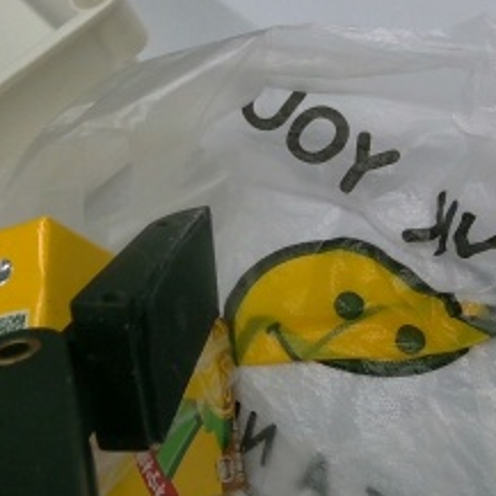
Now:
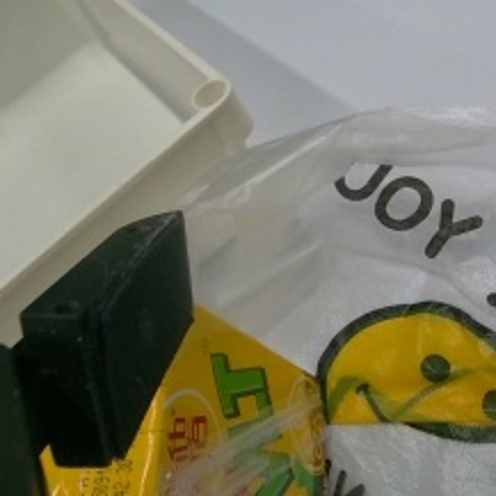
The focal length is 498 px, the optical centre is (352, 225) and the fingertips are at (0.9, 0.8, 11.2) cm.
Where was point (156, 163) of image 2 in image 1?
[25, 70]
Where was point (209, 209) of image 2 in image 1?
[96, 129]
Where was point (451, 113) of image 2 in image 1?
[375, 34]
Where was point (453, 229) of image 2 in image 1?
[370, 163]
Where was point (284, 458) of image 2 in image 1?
[192, 404]
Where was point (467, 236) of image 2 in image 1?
[384, 170]
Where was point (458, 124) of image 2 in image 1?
[382, 47]
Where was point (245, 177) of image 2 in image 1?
[140, 93]
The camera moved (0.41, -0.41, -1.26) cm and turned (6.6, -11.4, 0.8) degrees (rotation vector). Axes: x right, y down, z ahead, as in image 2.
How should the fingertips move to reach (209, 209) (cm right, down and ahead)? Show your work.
In image 1: (96, 129)
Lens distortion: small
With the camera's turn undone = (96, 129) rotated by (-6.6, 11.4, -0.8) degrees = (213, 195)
Disparity in y = 195 − 209 = -14 px
Pixels from centre = 195 − 225 = -30 px
Depth = (focal length × move down − pixels from centre × move ahead) / disparity = (498 × (-0.41) − (-30) × (-1.26)) / (-14) = (-204.18 − 37.8) / (-14) = -241.98 / (-14) = 17.3 cm
Right of the camera = (x − centre x) × depth / focal length = (209 − 352) × 17.3 / 498 = -5.0 cm
Down from the camera = (y − centre y) × depth / focal length = (209 − 225) × 17.3 / 498 = -0.6 cm
Offset = (right, down, depth) − fingertips = (-5.0, -0.6, 17.3) − (0.9, 0.8, 11.2) = (-5.9, -1.4, 6.1) cm
Would the fingertips close on that exact spot? no
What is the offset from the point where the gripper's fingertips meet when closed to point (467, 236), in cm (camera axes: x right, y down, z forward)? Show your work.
In image 1: (384, 170)
Lens distortion: small
With the camera's turn undone = (384, 170) rotated by (-6.6, 11.4, -0.8) degrees = (485, 226)
Disparity in x = 485 − 467 = 18 px
Pixels from centre = 485 − 352 = 133 px
Depth = (focal length × move right − pixels from centre × move ahead) / disparity = (498 × 0.41 − 133 × (-1.26)) / 18 = (204.18 − (-167.58)) / 18 = 371.76 / 18 = 20.7 cm
Right of the camera = (x − centre x) × depth / focal length = (467 − 352) × 20.7 / 498 = 4.8 cm
Down from the camera = (y − centre y) × depth / focal length = (236 − 225) × 20.7 / 498 = 0.5 cm
Offset = (right, down, depth) − fingertips = (4.8, 0.5, 20.7) − (0.9, 0.8, 11.2) = (3.9, -0.3, 9.5) cm
Would the fingertips close on that exact spot? no
